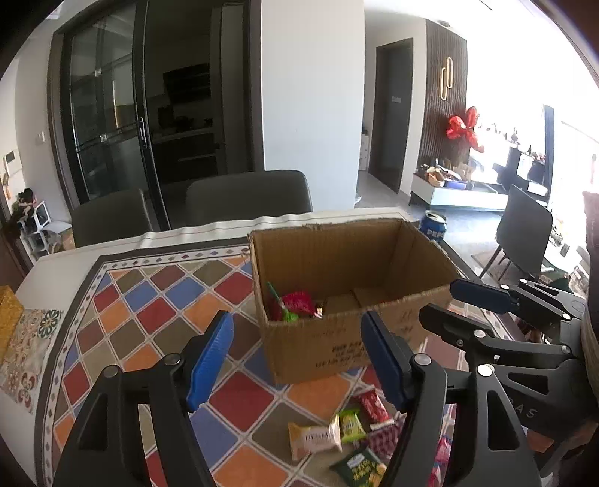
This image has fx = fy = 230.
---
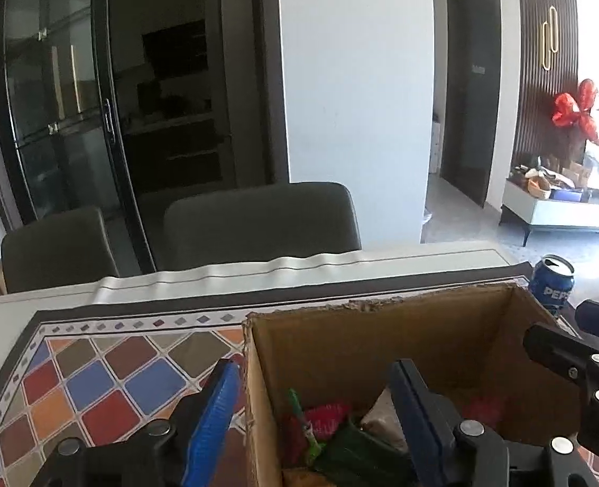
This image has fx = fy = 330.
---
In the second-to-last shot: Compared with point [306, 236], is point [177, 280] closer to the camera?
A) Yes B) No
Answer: B) No
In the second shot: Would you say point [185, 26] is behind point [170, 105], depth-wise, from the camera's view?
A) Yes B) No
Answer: B) No
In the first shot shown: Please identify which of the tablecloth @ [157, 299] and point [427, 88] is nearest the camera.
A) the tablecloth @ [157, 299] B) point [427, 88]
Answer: A) the tablecloth @ [157, 299]
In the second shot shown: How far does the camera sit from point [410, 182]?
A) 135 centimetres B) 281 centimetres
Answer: A) 135 centimetres
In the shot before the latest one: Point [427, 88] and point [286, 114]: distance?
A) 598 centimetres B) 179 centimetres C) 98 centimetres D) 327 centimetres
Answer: B) 179 centimetres
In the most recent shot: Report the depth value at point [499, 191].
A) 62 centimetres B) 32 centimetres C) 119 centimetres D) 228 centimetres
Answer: D) 228 centimetres
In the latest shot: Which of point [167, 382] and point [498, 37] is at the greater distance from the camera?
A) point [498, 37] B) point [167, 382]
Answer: A) point [498, 37]
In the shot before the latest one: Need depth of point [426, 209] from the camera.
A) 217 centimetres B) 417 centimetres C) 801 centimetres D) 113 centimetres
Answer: A) 217 centimetres
